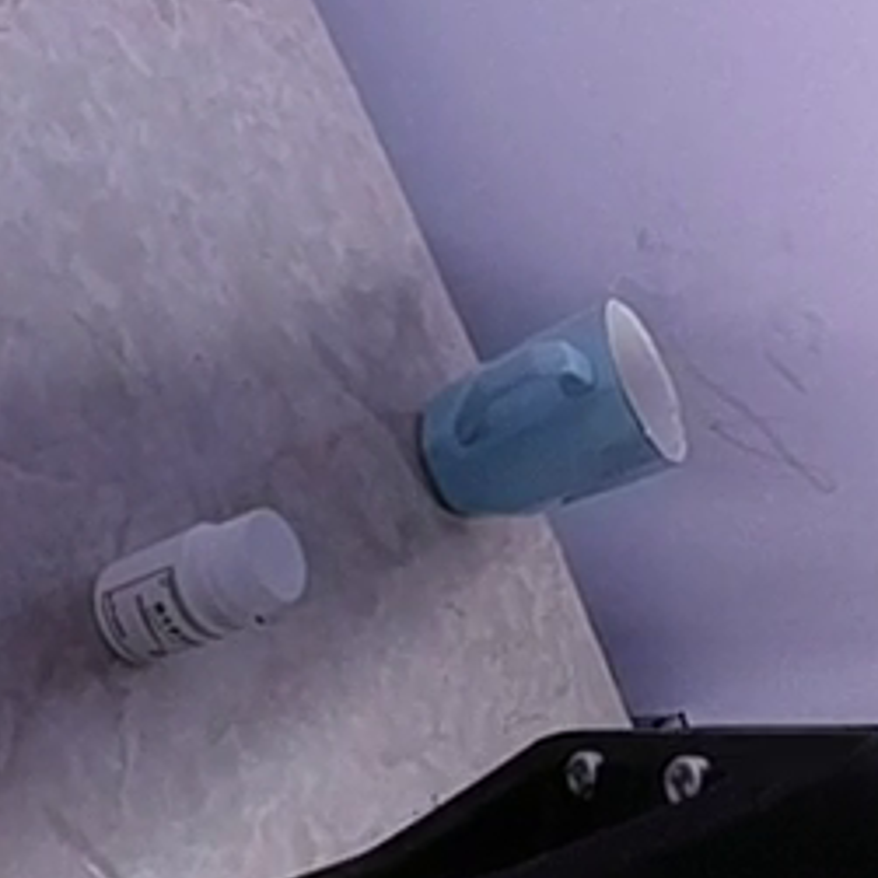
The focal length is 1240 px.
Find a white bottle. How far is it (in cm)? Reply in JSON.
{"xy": [215, 582], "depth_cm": 35.1}
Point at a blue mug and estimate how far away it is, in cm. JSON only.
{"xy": [564, 418], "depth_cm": 53.7}
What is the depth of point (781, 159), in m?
0.674
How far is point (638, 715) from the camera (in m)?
0.791
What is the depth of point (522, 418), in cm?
54.8
